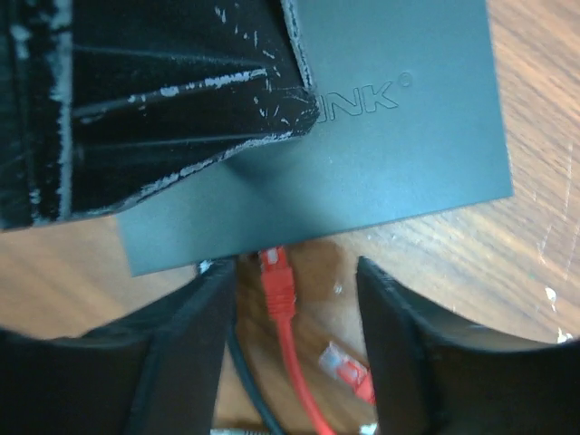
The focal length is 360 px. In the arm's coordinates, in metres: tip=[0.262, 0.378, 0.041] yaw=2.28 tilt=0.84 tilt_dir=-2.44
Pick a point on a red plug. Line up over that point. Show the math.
Red plug: at (280, 273)
Spot straight below the gripper: (293, 264)
Gap right in the image ≈ -0.006 m
Gap up in the image ≈ -0.004 m
Image right, in the arm's axes = (cos(yaw), sin(yaw)) = (cos(2.28), sin(2.28)) = (-0.651, 0.759)
Image up, in the arm's axes = (-sin(yaw), cos(yaw)) = (-0.759, -0.651)
Move = gap right × image right + gap up × image up = -0.006 × (-0.651, 0.759) + (-0.004) × (-0.759, -0.651) = (0.007, -0.002) m
Target = tip + move = (0.262, 0.378) + (0.007, -0.002) = (0.269, 0.376) m
Distance to move = √(0.007² + (-0.002)²) = 0.007 m
Already lined up (within 0.02 m)? 0.007 < 0.02, so yes
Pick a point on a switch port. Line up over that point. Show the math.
Switch port: at (263, 245)
Spot straight below the gripper: (293, 264)
Gap right in the image ≈ -0.012 m
Gap up in the image ≈ 0.009 m
Image right, in the arm's axes = (cos(yaw), sin(yaw)) = (cos(2.28), sin(2.28)) = (-0.651, 0.759)
Image up, in the arm's axes = (-sin(yaw), cos(yaw)) = (-0.759, -0.651)
Move = gap right × image right + gap up × image up = -0.012 × (-0.651, 0.759) + 0.009 × (-0.759, -0.651) = (0.001, -0.015) m
Target = tip + move = (0.262, 0.378) + (0.001, -0.015) = (0.263, 0.363) m
Distance to move = √(0.001² + (-0.015)²) = 0.015 m
Already lined up (within 0.02 m)? 0.015 < 0.02, so yes
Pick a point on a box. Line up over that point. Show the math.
Box: at (380, 136)
Spot straight below the gripper: (293, 264)
Gap right in the image ≈ 0.033 m
Gap up in the image ≈ 0.052 m
Image right, in the arm's axes = (cos(yaw), sin(yaw)) = (cos(2.28), sin(2.28)) = (-0.651, 0.759)
Image up, in the arm's axes = (-sin(yaw), cos(yaw)) = (-0.759, -0.651)
Move = gap right × image right + gap up × image up = 0.033 × (-0.651, 0.759) + 0.052 × (-0.759, -0.651) = (-0.061, -0.009) m
Target = tip + move = (0.262, 0.378) + (-0.061, -0.009) = (0.201, 0.369) m
Distance to move = √((-0.061)² + (-0.009)²) = 0.062 m
Already lined up (within 0.02 m)? 0.062 ≥ 0.02, so no
